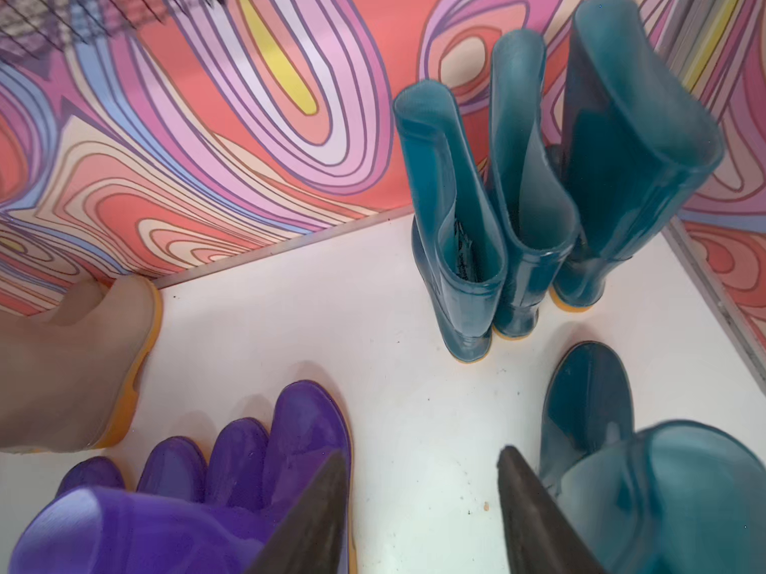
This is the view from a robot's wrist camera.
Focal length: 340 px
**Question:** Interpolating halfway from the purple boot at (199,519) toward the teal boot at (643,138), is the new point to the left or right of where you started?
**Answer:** right

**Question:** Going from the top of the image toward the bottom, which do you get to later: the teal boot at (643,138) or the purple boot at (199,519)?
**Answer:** the purple boot

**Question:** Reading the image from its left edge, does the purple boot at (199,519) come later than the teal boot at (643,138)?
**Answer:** no

